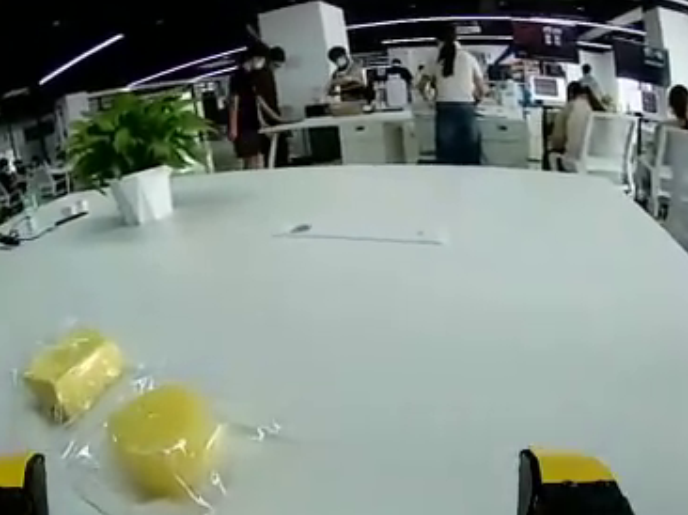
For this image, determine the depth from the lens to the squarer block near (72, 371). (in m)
Depth: 0.288 m.
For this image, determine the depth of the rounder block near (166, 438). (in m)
Depth: 0.215 m.
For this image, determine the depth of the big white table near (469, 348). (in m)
Depth: 0.349 m.
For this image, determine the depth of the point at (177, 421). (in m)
Depth: 0.230 m.
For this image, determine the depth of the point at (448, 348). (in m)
Depth: 0.352 m.
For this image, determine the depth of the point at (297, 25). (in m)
Depth: 4.729 m.
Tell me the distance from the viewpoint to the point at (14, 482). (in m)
About 0.061 m.
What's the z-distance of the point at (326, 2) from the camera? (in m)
It's roughly 4.726 m from the lens.
